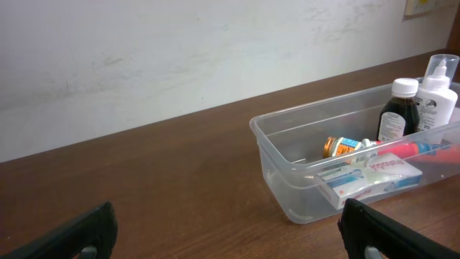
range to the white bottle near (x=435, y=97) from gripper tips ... 38 cm
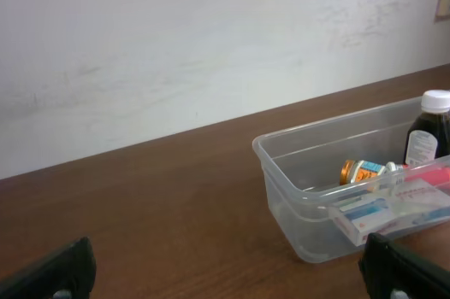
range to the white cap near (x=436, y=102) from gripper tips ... 36 cm
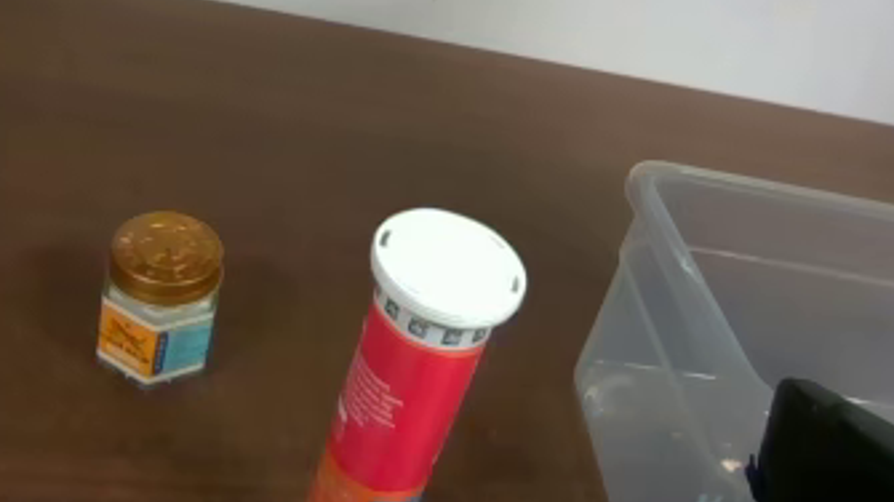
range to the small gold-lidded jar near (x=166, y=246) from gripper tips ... 21 cm
